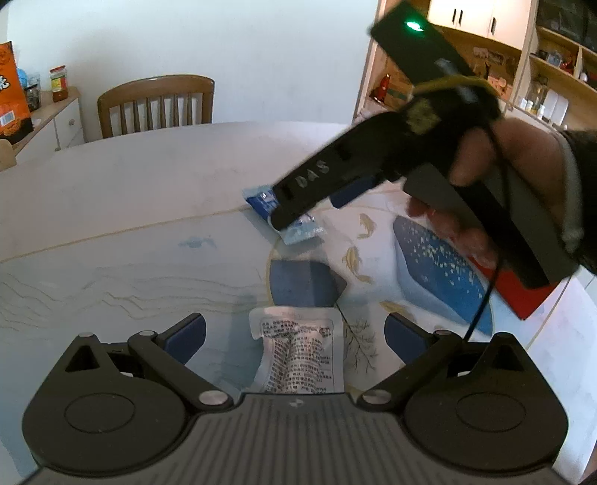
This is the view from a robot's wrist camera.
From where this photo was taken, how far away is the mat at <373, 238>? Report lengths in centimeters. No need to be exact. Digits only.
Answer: 30
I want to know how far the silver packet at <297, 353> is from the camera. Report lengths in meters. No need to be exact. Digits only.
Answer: 0.18
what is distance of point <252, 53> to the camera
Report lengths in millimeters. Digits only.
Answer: 912
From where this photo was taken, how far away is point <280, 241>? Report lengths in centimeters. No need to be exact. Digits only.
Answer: 28
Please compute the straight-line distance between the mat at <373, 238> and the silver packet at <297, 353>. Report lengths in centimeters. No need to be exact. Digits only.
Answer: 17
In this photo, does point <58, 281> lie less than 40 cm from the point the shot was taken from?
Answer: Yes
